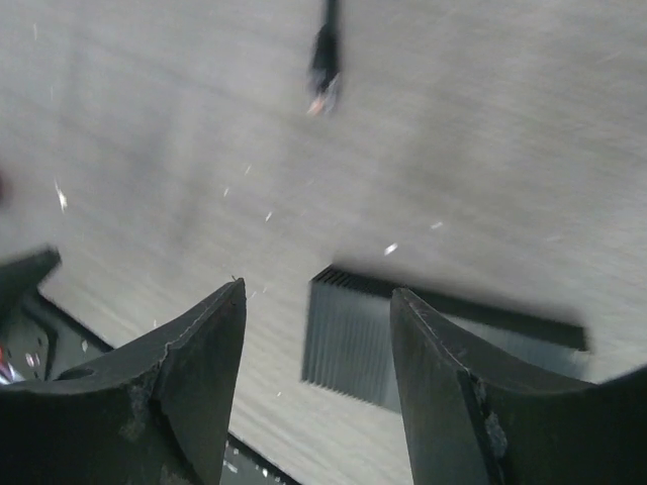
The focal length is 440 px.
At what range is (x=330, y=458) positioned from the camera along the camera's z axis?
298mm

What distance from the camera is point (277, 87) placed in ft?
0.835

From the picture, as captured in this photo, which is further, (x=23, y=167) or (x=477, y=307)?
(x=23, y=167)

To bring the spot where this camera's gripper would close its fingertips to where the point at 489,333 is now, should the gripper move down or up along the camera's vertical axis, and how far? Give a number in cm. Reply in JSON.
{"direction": "down", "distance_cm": 2.6}

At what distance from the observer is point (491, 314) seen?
221 mm

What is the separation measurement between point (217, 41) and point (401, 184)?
14.3 centimetres

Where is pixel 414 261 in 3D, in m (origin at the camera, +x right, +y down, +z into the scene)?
(0.051, 0.010, 0.243)

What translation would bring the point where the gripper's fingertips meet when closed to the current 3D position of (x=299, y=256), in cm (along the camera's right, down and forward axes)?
(-1.1, -0.9, 12.4)

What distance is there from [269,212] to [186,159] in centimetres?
7.2

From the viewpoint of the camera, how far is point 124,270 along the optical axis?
342 mm

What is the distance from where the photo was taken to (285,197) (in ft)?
0.880

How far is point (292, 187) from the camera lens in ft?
0.868

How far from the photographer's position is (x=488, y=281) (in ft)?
0.750

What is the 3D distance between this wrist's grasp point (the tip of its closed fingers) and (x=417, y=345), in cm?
5.4

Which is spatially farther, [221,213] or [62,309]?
[62,309]

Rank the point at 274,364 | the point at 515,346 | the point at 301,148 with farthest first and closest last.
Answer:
the point at 274,364 → the point at 301,148 → the point at 515,346

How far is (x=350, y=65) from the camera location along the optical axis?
0.234 m

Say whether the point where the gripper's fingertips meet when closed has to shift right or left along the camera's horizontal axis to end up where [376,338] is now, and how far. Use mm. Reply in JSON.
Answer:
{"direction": "right", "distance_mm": 32}

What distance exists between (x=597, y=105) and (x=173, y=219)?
0.261m

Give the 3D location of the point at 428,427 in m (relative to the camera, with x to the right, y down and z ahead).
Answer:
(0.022, 0.039, 0.092)

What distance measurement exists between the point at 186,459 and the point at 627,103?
0.215m

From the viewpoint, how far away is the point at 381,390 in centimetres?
23.9

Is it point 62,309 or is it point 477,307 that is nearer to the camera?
point 477,307

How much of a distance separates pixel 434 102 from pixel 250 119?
0.111m

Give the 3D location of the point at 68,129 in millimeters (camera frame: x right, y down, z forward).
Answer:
(-198, -87, 335)

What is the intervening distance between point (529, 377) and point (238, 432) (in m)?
0.303

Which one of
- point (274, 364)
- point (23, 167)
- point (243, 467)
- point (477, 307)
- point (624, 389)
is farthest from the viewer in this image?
point (23, 167)
